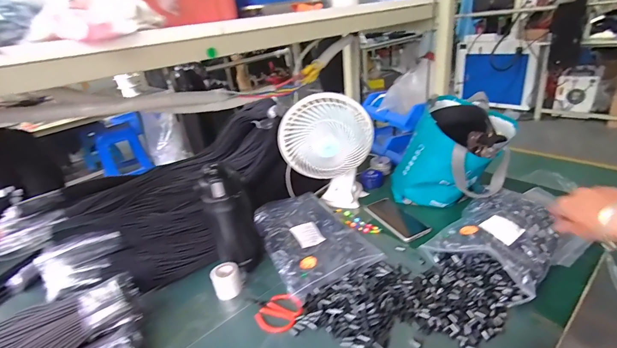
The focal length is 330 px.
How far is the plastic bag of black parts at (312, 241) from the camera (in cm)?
74.0
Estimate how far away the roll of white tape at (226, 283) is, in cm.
63.7
